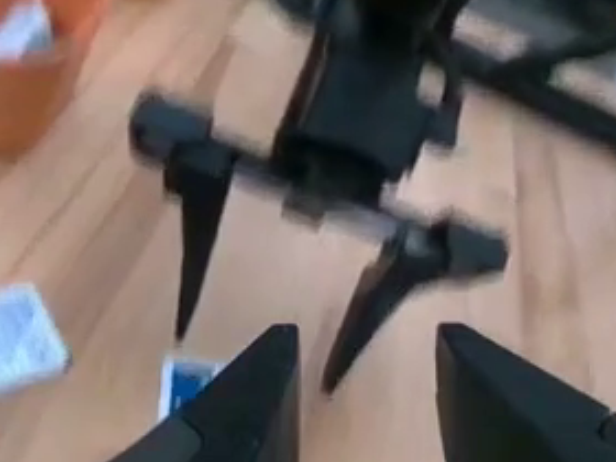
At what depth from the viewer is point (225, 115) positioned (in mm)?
519

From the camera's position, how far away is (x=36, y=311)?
1.117 feet

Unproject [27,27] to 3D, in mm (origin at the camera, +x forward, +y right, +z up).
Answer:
(454, -179, 130)

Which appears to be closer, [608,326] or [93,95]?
[93,95]

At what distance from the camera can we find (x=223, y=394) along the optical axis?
79 millimetres

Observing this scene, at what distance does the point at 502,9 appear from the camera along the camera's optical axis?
352.5 cm

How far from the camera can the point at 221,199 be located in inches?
12.10

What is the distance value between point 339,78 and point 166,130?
0.076 metres

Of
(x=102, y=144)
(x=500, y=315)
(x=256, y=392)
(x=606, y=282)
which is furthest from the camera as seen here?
(x=606, y=282)

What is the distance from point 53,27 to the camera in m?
0.468

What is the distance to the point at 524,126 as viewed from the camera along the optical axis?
0.702 m

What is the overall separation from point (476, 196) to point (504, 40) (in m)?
0.337

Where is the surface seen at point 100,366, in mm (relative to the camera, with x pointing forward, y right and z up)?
(333, -97, -63)

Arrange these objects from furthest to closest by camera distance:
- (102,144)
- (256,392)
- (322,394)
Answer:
(102,144) → (322,394) → (256,392)

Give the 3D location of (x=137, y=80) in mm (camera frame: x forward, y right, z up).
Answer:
(508, -121, 107)

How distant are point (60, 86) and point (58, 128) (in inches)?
1.78

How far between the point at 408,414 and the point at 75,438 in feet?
0.568

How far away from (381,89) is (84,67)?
0.278 meters

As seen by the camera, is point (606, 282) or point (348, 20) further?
point (606, 282)

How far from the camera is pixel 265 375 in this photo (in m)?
0.085

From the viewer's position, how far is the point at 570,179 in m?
0.658

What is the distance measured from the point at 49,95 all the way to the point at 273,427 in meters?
0.358

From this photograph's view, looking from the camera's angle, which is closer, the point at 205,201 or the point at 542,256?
the point at 205,201
